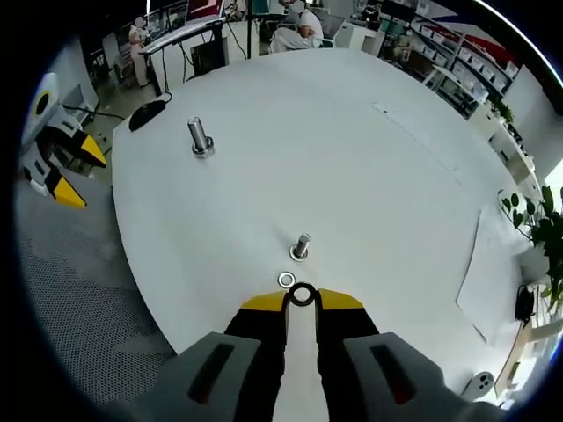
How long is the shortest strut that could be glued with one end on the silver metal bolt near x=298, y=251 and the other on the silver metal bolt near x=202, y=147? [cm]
18.8

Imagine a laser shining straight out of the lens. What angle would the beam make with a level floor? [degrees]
64

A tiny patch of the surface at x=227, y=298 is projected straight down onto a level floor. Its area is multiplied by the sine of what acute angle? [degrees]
90

